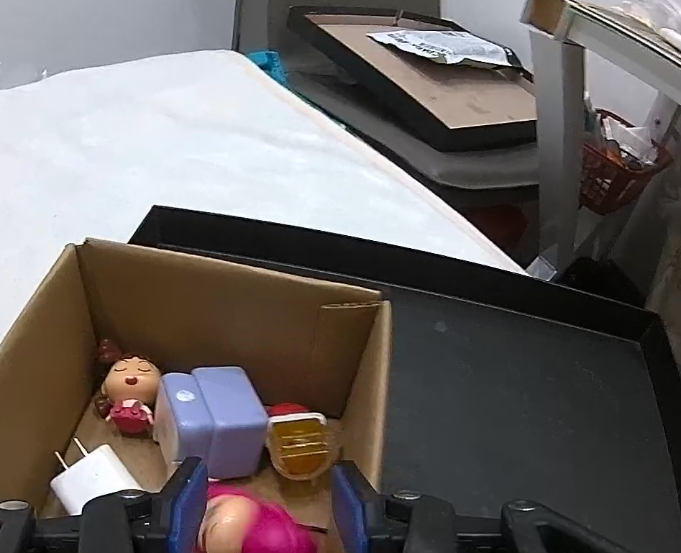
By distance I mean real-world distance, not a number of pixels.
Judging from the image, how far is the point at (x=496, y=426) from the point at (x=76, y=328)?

24.4 centimetres

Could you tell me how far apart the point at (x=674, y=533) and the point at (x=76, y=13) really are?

165.9 centimetres

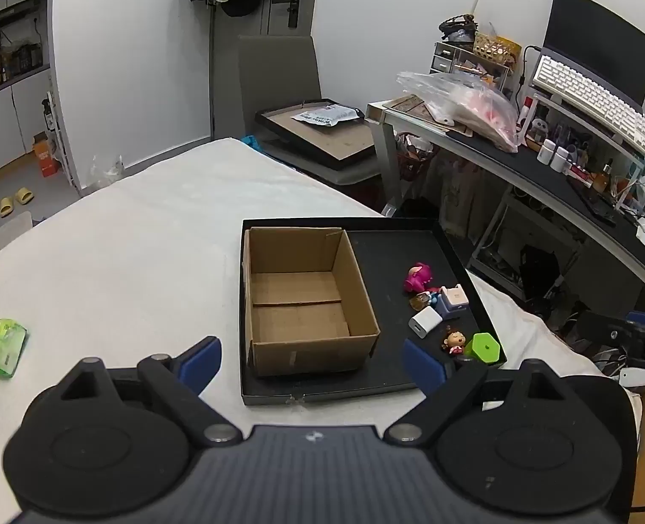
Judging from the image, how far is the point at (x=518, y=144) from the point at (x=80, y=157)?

178.4 centimetres

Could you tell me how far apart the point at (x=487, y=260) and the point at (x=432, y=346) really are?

56.8 centimetres

